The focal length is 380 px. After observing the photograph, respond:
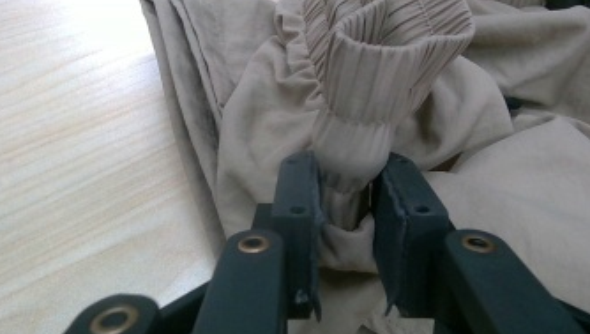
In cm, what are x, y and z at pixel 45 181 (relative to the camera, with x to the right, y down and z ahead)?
(-10.3, 0.6, 16.1)

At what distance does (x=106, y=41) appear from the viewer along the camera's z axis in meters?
0.211

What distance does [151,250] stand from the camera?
0.152m

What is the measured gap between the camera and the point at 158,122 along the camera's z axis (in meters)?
0.185

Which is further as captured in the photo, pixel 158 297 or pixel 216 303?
pixel 158 297

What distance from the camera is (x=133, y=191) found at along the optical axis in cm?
16.4

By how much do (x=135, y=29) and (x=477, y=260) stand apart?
0.220m

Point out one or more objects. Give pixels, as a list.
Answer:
- ribbed elastic band (393,45)

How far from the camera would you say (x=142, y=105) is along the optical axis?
0.190 metres

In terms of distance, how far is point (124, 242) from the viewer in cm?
15.2

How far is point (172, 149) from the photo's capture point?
0.178 meters

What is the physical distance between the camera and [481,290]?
0.057 metres

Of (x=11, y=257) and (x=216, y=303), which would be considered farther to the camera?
(x=11, y=257)

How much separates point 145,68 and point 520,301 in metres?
0.200

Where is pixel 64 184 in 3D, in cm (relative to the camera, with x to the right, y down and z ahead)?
(-9.5, 0.7, 16.1)

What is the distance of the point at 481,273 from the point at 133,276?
126mm

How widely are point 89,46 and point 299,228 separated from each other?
188 mm

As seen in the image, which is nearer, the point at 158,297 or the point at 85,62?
the point at 158,297
